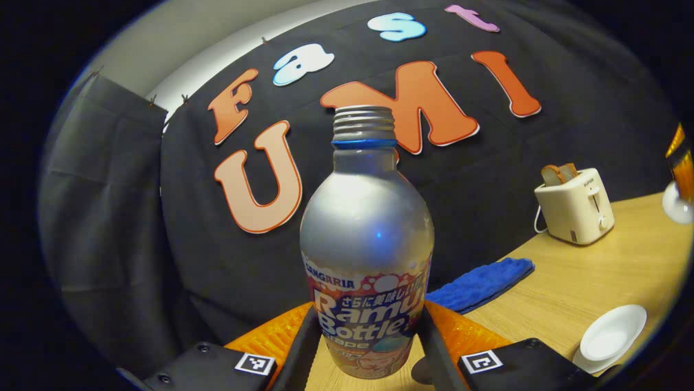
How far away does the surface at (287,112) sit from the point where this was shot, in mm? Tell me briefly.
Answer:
Seen from the camera, the surface at (287,112) lies at a depth of 620mm.
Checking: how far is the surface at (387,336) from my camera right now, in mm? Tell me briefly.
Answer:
The surface at (387,336) is at a depth of 94mm.
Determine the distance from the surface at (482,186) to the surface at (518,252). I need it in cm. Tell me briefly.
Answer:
The straight-line distance between the surface at (482,186) and the surface at (518,252) is 23.5cm.
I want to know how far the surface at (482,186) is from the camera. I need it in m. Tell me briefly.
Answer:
Relative to the camera, the surface at (482,186) sits at a depth of 0.495m.
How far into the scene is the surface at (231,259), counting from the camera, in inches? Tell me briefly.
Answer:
From the lens, the surface at (231,259) is about 22.5in away.
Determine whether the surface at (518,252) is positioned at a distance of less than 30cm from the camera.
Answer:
Nope
